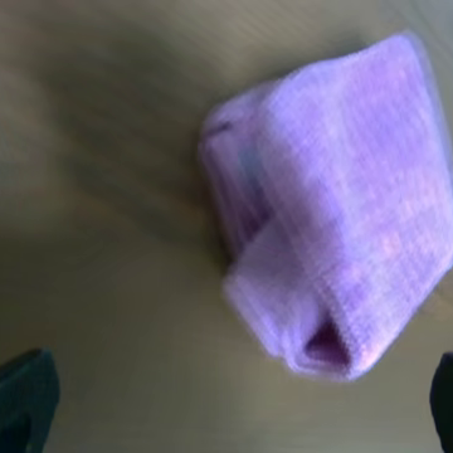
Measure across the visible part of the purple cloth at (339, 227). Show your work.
Real span ≈ 12.3 cm
Opposite edges: (298, 70), (375, 361)
Apparent span = sqrt((375 - 298)^2 + (361 - 70)^2) = 301 px
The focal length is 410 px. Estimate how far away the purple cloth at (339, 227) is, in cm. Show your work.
Depth = focal length * real span / apparent span = 410 * 12.3 / 301 = 16.8 cm
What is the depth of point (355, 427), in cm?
22.4
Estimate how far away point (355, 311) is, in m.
0.16
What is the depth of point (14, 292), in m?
0.14
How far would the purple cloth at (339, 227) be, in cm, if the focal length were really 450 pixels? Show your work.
Depth = focal length * real span / apparent span = 450 * 12.3 / 301 = 18.4 cm
